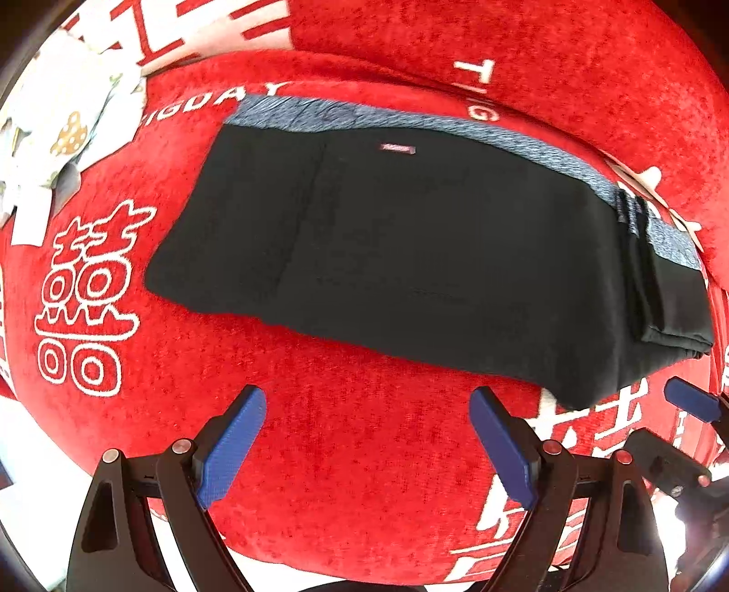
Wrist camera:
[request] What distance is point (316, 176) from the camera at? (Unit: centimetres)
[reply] approximately 17.2 cm
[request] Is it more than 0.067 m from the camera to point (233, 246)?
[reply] yes
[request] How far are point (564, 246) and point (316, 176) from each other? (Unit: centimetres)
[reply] approximately 18.3 cm
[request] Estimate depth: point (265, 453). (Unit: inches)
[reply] approximately 6.4 in
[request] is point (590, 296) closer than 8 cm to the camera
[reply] no
